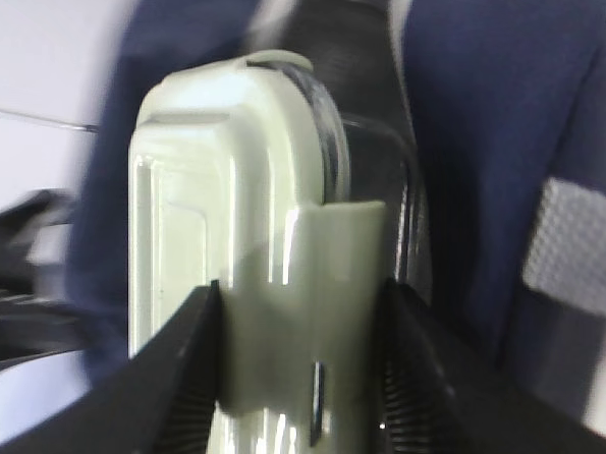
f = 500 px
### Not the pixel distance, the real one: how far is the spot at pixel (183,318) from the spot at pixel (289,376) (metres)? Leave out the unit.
0.025

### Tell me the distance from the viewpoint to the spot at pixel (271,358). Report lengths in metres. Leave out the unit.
0.106

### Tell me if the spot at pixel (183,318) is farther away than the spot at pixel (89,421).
yep

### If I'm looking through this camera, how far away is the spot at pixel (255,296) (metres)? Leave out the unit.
0.106

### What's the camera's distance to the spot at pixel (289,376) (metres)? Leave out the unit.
0.104

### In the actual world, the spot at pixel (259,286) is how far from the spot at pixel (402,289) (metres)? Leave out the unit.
0.031

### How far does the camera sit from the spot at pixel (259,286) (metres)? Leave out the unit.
0.106

